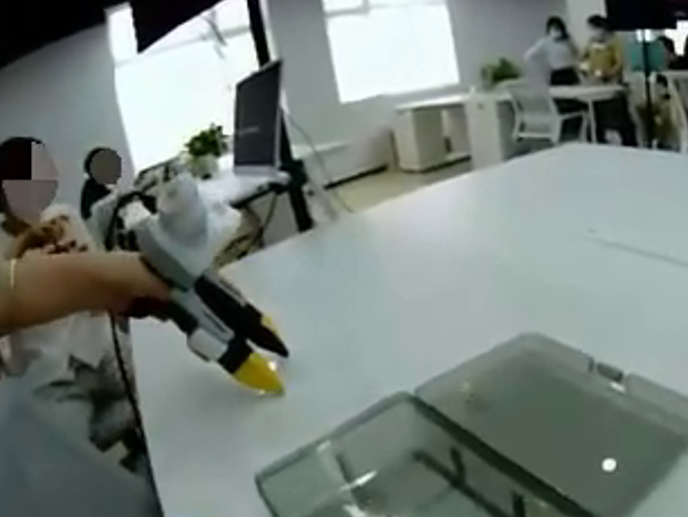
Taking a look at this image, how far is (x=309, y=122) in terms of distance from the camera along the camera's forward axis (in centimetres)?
491.3

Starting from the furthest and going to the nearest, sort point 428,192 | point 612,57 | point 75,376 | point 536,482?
point 612,57 > point 75,376 > point 428,192 > point 536,482

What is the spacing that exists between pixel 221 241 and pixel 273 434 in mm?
162

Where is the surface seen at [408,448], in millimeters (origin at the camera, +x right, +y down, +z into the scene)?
(40, 128, 302)

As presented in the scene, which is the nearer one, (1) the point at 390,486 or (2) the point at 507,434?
(2) the point at 507,434

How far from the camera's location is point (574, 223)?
2.022 ft

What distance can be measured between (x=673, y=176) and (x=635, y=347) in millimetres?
606

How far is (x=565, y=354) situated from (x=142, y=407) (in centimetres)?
42.6

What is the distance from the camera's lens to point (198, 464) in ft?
1.174

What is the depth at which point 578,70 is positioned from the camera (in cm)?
388.9

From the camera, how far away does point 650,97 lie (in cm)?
304.7

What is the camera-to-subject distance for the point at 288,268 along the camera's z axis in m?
0.736

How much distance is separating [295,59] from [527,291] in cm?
486.6

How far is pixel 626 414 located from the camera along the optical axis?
0.237 metres

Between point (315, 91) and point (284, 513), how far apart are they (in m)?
5.022

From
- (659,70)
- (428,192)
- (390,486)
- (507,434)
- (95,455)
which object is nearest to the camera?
(507,434)

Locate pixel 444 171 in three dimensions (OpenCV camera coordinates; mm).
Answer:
(941, -854, 4517)

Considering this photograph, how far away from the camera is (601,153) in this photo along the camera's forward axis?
1.008 meters

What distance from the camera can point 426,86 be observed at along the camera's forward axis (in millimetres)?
5297

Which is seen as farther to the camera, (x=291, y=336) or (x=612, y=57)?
(x=612, y=57)

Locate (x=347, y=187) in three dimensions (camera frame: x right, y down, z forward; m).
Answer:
(0.017, -0.728, 4.895)

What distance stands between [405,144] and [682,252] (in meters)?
4.453

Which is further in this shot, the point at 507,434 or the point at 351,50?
the point at 351,50
